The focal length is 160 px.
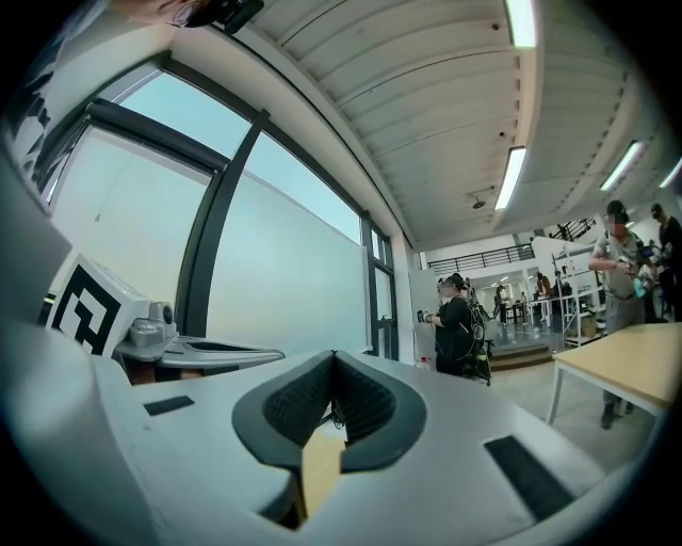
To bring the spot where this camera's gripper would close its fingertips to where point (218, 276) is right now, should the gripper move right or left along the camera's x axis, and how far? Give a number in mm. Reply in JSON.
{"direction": "left", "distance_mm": 550}

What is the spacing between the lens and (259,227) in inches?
34.59

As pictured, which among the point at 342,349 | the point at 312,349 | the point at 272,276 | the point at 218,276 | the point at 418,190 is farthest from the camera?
the point at 418,190

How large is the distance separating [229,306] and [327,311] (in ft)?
2.443

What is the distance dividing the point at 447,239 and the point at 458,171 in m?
1.916

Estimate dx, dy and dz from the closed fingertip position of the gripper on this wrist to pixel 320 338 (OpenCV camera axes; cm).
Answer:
(-12.4, 43.8, 103.6)

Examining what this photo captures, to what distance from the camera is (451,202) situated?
2192 millimetres

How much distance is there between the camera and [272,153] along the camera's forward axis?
1.041 meters

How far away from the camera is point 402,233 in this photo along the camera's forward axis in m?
2.780

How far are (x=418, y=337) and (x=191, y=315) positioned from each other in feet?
8.402

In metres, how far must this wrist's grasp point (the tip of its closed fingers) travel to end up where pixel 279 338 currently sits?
0.897

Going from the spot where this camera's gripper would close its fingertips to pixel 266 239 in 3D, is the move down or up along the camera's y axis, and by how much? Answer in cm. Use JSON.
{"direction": "up", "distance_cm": 25.4}

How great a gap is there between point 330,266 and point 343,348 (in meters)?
0.741

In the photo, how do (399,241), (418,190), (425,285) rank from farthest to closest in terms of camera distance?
1. (399,241)
2. (425,285)
3. (418,190)

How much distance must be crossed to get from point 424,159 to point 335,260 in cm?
161.6

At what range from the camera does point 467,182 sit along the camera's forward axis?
174.3cm

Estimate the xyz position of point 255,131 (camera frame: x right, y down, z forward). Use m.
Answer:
(-0.520, -0.889, 0.750)

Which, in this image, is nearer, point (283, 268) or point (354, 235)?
point (283, 268)

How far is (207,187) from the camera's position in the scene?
2.048 feet

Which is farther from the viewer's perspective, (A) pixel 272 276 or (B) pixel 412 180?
(B) pixel 412 180

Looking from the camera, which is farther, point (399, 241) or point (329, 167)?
point (399, 241)

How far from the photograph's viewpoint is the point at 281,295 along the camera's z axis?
0.942 metres

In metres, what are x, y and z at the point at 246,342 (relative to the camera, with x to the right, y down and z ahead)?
(-0.457, 0.353, 0.707)

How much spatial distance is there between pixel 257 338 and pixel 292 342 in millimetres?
245

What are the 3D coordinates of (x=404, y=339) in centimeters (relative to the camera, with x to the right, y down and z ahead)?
(103.7, 104.4, 229.0)

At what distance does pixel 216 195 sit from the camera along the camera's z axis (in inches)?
22.52

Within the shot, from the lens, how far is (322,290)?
49.47 inches
